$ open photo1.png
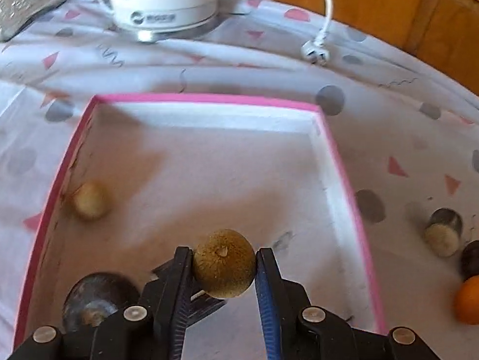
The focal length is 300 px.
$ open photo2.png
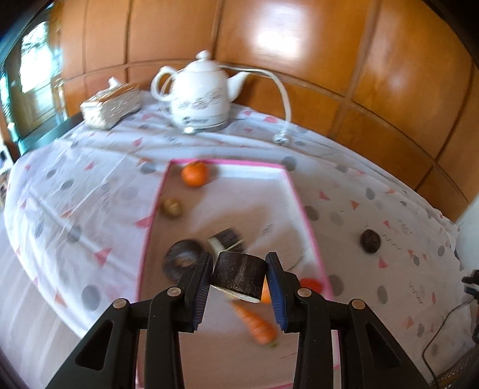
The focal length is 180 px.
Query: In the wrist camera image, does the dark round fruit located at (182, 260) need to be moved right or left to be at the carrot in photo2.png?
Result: right
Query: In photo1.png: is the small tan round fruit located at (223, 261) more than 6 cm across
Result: no
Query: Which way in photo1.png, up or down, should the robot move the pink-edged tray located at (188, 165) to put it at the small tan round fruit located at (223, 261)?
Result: down
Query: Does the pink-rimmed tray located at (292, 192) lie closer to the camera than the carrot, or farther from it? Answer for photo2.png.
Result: farther
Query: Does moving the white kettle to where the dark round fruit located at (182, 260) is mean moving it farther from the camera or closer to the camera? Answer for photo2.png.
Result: closer
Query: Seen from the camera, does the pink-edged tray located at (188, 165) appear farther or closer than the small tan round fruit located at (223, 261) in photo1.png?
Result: farther
